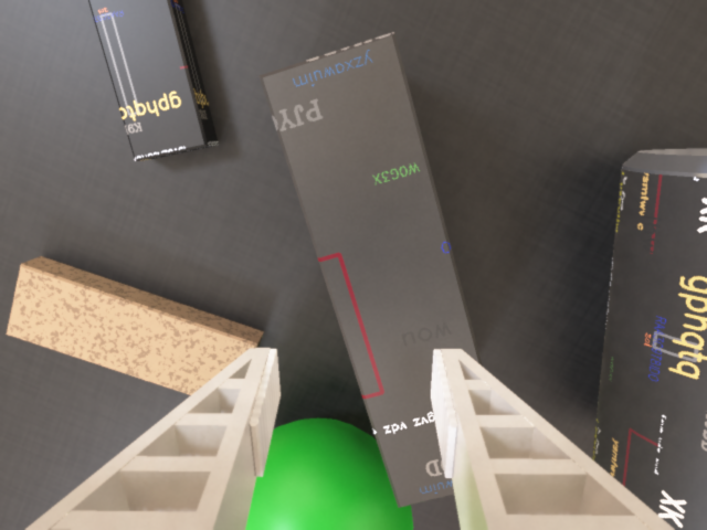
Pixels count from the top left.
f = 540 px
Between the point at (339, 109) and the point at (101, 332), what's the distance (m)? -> 0.128
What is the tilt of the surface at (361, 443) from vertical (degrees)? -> 2
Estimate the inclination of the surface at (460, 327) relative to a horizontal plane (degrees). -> 0
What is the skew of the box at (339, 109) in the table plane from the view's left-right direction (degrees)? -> 73
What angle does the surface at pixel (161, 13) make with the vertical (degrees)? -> 90
